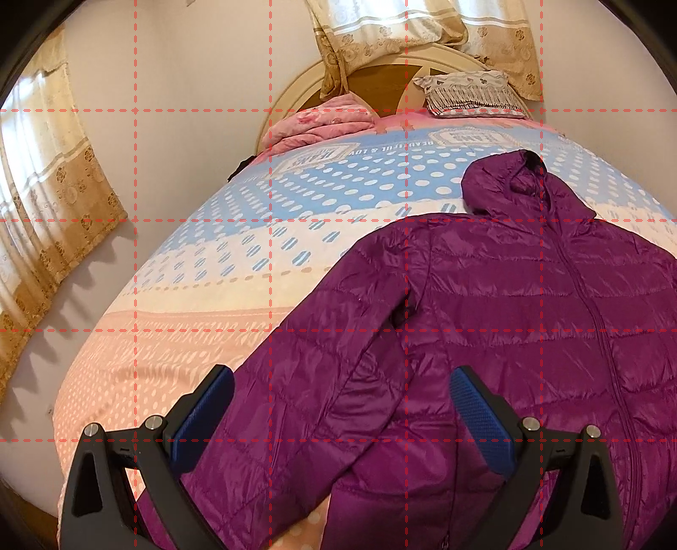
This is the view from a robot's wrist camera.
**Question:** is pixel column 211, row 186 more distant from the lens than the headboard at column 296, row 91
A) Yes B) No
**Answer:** A

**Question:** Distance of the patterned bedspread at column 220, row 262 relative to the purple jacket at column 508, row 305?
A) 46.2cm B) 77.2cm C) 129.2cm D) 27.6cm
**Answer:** A

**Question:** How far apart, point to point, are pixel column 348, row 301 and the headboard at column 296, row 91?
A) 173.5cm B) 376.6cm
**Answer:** A

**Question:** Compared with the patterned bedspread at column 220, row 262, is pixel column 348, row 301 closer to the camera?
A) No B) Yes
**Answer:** B

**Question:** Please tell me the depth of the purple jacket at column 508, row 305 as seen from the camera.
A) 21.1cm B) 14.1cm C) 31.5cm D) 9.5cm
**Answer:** A

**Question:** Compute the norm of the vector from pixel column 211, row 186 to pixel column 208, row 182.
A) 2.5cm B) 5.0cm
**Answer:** B

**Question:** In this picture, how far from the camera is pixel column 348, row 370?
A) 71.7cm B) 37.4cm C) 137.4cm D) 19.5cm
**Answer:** D

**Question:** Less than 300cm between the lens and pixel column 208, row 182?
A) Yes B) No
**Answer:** A

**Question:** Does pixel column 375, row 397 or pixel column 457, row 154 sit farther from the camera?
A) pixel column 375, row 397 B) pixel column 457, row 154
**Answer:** B

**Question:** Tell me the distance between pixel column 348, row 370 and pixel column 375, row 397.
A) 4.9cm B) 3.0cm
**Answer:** B

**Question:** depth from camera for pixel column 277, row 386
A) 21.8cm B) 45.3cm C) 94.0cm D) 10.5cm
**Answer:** A

